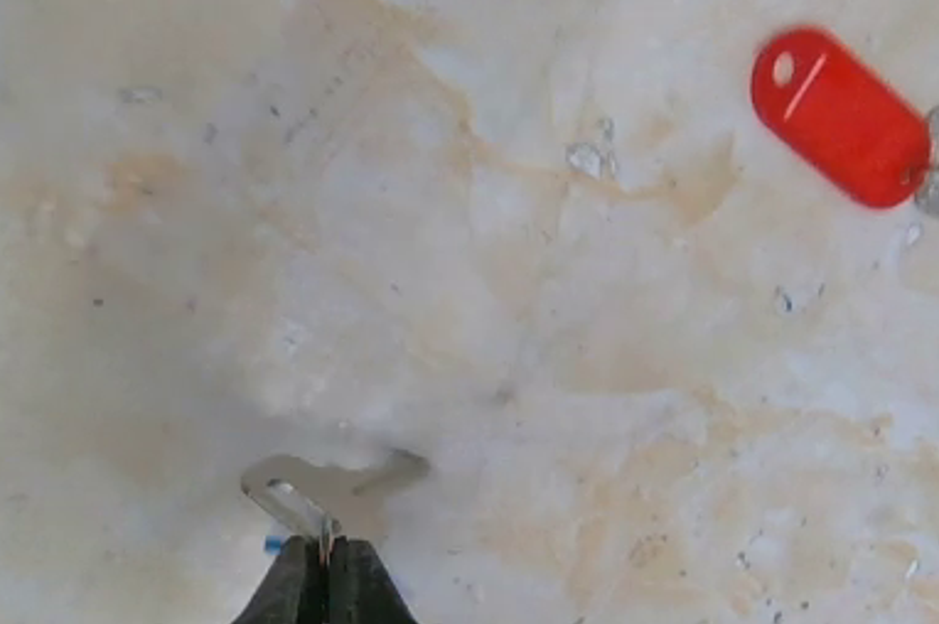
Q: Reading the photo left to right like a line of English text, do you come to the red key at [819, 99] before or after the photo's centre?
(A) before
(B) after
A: (B)
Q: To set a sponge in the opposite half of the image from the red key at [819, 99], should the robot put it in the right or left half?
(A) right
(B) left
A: (B)
